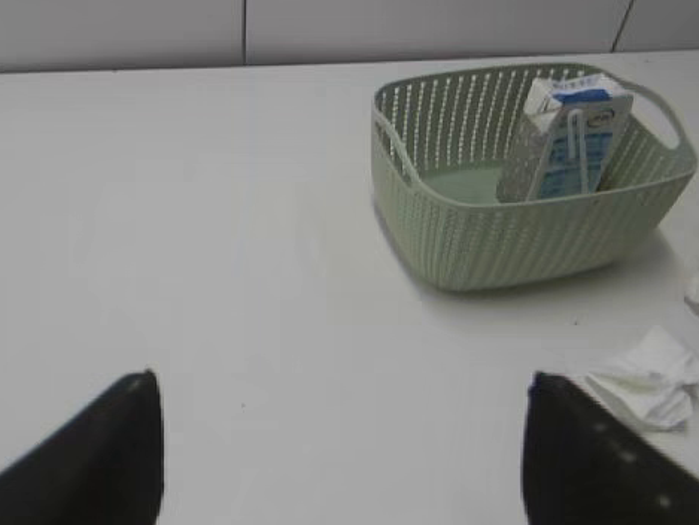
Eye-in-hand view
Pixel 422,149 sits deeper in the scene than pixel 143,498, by 47.3 cm.
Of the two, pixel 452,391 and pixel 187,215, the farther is pixel 187,215.
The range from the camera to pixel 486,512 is 40.7 cm.
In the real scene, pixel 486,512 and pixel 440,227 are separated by 16.6 cm, point to point.
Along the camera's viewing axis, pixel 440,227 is 45.7 cm out.
